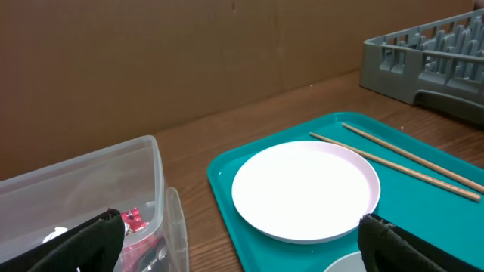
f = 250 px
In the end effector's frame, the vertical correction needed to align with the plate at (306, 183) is 13.6cm down.
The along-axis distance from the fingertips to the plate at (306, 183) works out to 20.6cm.
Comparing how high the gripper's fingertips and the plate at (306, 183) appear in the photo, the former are lower.
